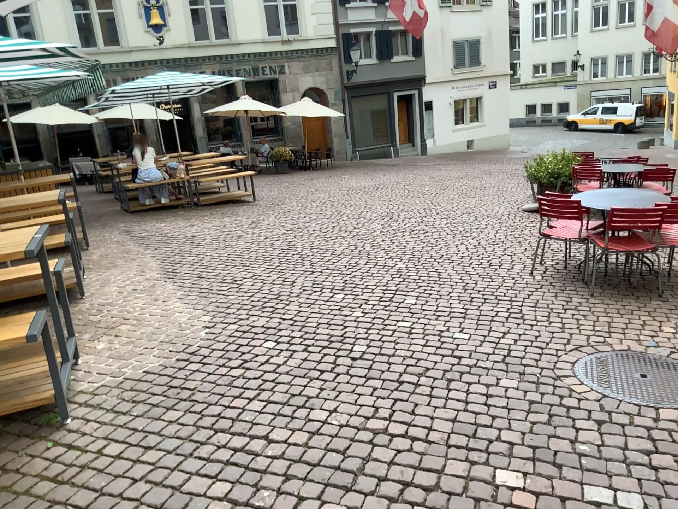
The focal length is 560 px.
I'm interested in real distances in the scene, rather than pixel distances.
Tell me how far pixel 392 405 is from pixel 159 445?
3.85 feet

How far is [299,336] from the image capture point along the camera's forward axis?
3.94m

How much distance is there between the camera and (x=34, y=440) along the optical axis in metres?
2.80

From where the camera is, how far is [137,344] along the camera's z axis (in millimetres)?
3912

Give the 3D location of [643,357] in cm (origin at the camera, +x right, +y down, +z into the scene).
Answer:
(192, 64, 347)

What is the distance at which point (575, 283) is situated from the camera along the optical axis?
194 inches

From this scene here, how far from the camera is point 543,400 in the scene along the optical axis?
2.95 m

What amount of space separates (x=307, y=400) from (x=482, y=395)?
37.1 inches

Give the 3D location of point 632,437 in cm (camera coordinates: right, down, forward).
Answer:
(139, 85, 261)

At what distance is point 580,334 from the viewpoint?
3.85 m

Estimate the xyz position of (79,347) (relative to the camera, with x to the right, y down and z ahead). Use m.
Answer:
(-1.74, 0.63, 3.85)

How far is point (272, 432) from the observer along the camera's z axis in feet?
8.95

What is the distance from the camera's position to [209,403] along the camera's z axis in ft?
10.0

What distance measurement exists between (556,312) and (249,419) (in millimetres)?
2570

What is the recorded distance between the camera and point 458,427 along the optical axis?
2.73m

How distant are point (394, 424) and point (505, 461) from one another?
0.55 metres

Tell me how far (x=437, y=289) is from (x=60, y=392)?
3.06 m
